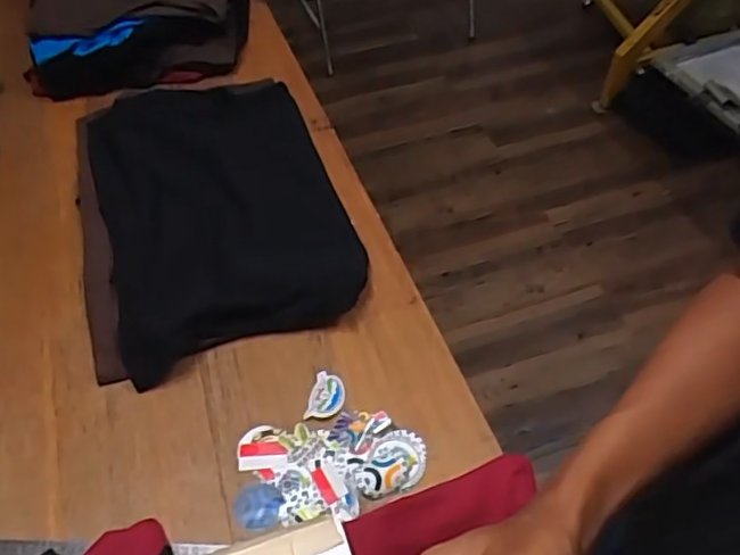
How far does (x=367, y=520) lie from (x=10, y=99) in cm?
100.7

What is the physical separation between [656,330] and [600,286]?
208 millimetres

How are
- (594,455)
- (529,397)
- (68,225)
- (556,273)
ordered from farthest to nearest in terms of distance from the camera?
1. (556,273)
2. (529,397)
3. (68,225)
4. (594,455)

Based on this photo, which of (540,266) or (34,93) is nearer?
(34,93)

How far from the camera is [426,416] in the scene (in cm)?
79.4

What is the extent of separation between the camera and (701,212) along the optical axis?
2132 mm

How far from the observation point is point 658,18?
7.681 ft

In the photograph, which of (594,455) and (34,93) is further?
(34,93)

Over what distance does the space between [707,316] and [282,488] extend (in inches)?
18.85

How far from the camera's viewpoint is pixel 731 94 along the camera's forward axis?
7.053ft

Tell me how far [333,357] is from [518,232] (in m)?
1.361

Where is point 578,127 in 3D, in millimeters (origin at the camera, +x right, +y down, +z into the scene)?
(776, -556, 2478)

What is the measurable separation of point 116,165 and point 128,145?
0.049 meters

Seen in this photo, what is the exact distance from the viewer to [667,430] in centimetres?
41.1

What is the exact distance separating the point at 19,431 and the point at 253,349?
0.286 metres

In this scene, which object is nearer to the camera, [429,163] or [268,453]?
[268,453]

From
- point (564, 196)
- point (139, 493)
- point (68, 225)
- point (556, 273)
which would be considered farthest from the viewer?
point (564, 196)

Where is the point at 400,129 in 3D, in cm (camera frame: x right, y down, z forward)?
(10.7, -52.7, 236.7)

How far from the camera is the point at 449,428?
2.575ft

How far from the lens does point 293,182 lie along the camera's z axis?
104.8 cm

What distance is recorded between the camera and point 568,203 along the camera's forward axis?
2179mm

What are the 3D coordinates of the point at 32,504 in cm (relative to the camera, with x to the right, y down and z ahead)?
(-36.9, 24.8, 72.9)

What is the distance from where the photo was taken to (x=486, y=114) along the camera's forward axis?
246.1cm
